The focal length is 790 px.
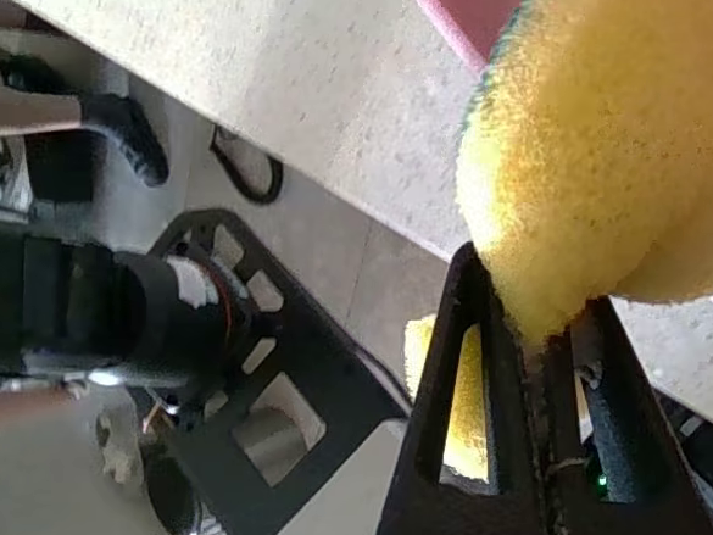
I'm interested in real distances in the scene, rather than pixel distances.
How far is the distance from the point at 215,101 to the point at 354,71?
125 mm

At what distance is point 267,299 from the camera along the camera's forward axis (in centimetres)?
55.4

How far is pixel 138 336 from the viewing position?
0.48 m

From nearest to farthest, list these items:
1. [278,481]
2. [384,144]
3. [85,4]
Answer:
[384,144] → [278,481] → [85,4]

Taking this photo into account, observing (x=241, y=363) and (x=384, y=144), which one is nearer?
(x=384, y=144)

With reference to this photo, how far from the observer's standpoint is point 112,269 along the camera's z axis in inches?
18.58

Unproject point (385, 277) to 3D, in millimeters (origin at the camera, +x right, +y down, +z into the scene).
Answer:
(66, 22, 1677)

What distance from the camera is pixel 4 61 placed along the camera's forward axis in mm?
2390

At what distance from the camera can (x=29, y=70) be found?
7.893 feet

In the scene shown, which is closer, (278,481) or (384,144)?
(384,144)

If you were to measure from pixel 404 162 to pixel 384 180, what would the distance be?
0.058 feet

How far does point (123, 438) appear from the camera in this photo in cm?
174.9

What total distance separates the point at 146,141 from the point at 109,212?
11.69 inches

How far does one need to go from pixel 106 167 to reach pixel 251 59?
6.590 ft

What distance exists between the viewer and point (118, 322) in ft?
1.56

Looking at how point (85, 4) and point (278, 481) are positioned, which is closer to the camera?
point (278, 481)

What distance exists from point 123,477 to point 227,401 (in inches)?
51.32

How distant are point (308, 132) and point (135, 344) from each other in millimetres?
163

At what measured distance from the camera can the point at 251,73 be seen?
1.643 ft

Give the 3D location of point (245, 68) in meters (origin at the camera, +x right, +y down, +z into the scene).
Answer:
(-0.067, -0.123, 0.504)

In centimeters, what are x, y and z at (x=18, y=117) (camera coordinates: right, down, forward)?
(-86.1, -38.4, 214.3)

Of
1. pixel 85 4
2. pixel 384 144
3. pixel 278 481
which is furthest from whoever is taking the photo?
pixel 85 4

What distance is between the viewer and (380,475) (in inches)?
18.85
